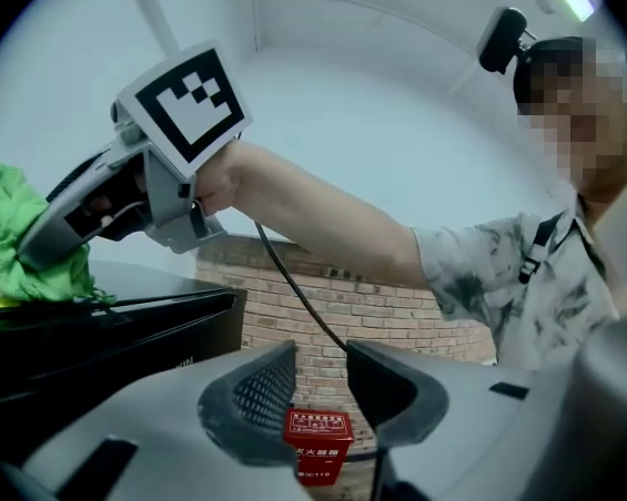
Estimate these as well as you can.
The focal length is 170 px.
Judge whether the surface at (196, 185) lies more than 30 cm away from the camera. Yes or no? No.
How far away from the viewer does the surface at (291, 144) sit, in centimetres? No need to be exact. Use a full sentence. The z-distance from the camera to the surface at (291, 144) is 76 cm.
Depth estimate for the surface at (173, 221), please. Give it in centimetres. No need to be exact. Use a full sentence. Seen from the camera, the surface at (173, 221) lies at a depth of 11 cm.
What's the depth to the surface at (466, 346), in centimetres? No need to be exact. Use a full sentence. Looking through the camera, the surface at (466, 346) is about 83 cm away.
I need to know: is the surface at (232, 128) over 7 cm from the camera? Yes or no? Yes.
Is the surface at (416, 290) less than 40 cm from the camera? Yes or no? No.
